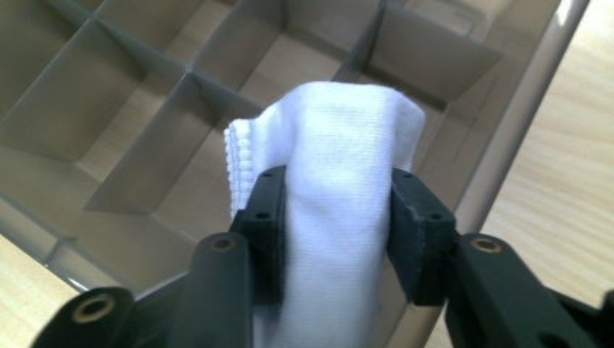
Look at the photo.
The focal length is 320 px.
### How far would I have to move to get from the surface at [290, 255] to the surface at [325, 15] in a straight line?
~14.4 cm.

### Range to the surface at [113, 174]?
~13.2 cm.

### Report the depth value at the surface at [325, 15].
~17.3 cm.

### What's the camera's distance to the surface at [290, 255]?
~7.8 cm.

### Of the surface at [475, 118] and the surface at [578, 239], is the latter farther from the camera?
Yes.

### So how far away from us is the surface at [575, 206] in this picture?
~16.8 cm.

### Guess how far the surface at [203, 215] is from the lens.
~17.4 cm.

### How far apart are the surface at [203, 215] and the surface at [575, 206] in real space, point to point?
~20.2 cm.

